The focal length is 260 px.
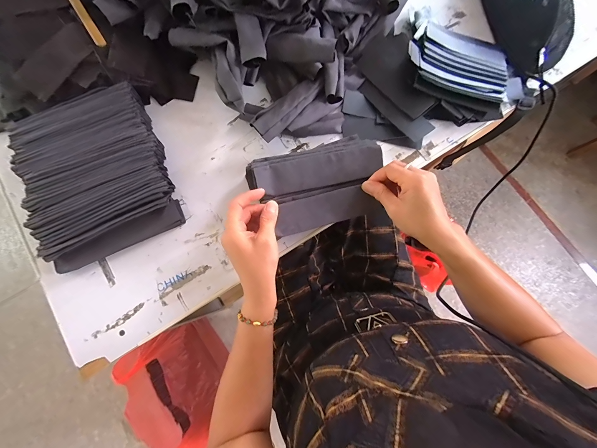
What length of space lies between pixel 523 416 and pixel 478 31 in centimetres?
62.8

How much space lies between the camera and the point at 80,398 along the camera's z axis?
42.71 inches

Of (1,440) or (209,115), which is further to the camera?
(1,440)

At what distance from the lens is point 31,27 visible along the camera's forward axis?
38.6cm

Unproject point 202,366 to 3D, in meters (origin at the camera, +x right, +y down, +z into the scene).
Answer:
(-0.326, 0.484, 0.874)

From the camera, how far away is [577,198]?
131.1 centimetres

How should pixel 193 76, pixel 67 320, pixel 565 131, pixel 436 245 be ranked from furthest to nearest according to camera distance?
1. pixel 565 131
2. pixel 193 76
3. pixel 67 320
4. pixel 436 245

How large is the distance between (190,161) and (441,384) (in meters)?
0.445

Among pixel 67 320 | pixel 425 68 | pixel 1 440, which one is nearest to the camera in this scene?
pixel 67 320

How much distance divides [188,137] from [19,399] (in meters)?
1.436

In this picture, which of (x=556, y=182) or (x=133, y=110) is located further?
(x=556, y=182)

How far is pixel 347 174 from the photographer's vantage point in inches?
14.90

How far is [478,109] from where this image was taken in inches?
17.20

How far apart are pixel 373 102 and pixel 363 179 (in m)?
0.175

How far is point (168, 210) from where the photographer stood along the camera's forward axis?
39.5cm

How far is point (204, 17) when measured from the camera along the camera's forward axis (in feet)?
1.275

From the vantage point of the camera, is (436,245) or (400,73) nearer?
(436,245)

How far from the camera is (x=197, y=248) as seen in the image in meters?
0.403

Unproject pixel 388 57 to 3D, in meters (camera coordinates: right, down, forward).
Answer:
(0.153, -0.283, 0.440)

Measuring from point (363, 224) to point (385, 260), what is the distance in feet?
0.286

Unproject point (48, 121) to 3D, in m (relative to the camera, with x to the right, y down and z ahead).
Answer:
(-0.386, -0.158, 0.397)

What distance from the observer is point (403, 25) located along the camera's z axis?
50.6cm

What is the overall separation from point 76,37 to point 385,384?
622mm
